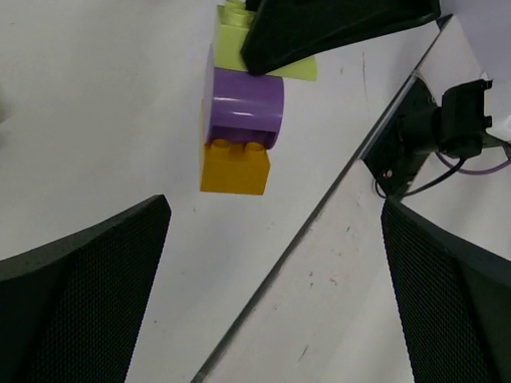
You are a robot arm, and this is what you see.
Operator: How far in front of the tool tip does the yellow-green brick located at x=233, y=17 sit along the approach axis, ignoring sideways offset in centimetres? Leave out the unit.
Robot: 6.4
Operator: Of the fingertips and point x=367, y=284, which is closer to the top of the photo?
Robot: the fingertips
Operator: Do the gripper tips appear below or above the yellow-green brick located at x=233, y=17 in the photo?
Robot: below
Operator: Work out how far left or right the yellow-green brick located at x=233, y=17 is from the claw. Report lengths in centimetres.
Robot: left: 1.8
